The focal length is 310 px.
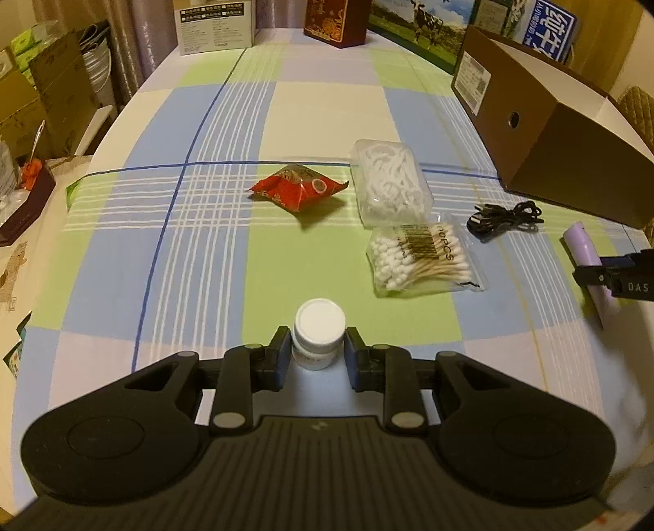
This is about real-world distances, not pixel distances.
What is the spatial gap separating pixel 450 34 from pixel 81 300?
0.618 m

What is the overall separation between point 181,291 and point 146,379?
0.127 m

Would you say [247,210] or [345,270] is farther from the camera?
[247,210]

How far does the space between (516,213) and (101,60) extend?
58.38 inches

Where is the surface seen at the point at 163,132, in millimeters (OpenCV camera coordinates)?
(-176, -144, 291)

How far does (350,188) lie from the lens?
26.0cm

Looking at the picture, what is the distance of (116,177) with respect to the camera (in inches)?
9.94

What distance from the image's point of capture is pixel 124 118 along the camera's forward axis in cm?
30.7

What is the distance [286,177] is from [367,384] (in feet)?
0.559

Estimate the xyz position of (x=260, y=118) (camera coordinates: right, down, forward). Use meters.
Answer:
(-0.065, -0.157, 0.309)

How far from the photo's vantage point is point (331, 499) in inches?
1.56

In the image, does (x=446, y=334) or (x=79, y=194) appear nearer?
(x=446, y=334)

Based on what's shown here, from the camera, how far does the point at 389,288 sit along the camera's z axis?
0.642 feet

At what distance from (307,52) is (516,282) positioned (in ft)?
1.499

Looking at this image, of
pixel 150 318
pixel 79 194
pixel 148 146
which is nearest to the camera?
pixel 150 318

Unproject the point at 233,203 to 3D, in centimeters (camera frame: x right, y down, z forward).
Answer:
(-7.1, -4.6, 24.2)

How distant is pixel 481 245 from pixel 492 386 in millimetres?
192

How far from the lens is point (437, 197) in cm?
26.4

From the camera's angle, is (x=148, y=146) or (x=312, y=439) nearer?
(x=312, y=439)

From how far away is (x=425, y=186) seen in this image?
0.235 m

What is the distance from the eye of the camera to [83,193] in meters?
0.239

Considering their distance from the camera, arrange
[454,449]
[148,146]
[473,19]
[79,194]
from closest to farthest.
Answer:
1. [454,449]
2. [79,194]
3. [148,146]
4. [473,19]

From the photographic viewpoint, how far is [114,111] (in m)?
1.014
